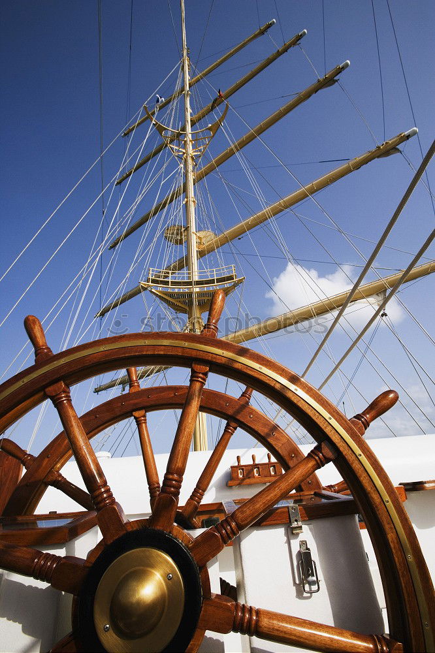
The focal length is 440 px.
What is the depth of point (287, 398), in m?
1.090
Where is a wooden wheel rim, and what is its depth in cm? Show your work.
Position in the image: (150, 404)
Endpoints: (25, 472), (270, 420)
Apparent size = sqrt((270 - 25)^2 + (472 - 420)^2) = 250 px
Real size: about 103.0 cm
Distance = focal length * real size / apparent size = 440 * 103.0 / 250 = 181.3 cm
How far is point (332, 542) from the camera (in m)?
1.102
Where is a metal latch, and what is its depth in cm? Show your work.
Position in the image: (307, 570)
Endpoints: (302, 539), (312, 593)
Apparent size = sqrt((312 - 302)^2 + (593 - 539)^2) = 55 px
Real size: about 13.4 cm
Distance = focal length * real size / apparent size = 440 * 13.4 / 55 = 107.2 cm
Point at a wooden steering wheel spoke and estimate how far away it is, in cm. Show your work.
Position in the image: (185, 431)
Endpoints: (159, 527), (220, 290)
Apparent size = sqrt((220 - 159)^2 + (527 - 290)^2) = 245 px
Real size: about 60.0 cm
Distance = focal length * real size / apparent size = 440 * 60.0 / 245 = 107.8 cm
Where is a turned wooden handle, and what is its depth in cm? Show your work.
Position in the image: (374, 410)
Endpoints: (356, 427), (396, 392)
Apparent size = sqrt((396 - 356)^2 + (427 - 392)^2) = 53 px
Real size: about 13.8 cm
Distance = focal length * real size / apparent size = 440 * 13.8 / 53 = 114.6 cm
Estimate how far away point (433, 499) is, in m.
1.822
